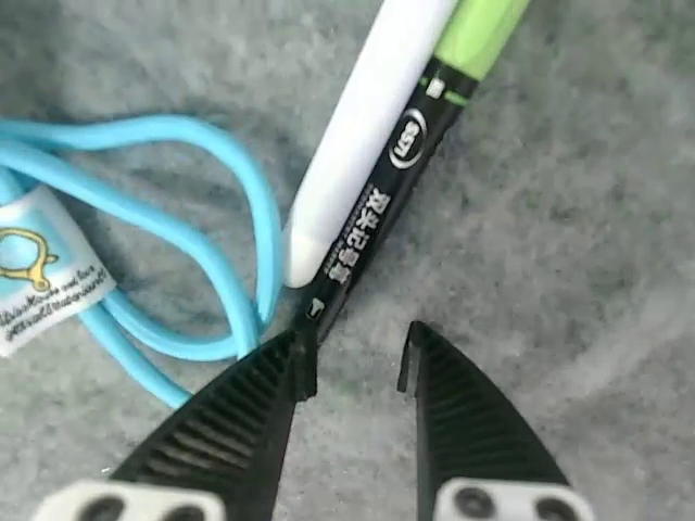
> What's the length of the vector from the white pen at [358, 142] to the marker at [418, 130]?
0.013 m.
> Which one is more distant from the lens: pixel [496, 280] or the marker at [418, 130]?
Pixel [496, 280].
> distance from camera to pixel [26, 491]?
0.168 m.
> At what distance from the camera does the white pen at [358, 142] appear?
0.106 m.
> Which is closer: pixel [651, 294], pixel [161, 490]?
Pixel [161, 490].
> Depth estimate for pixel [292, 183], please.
0.121 m.
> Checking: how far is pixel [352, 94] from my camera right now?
0.104 m.
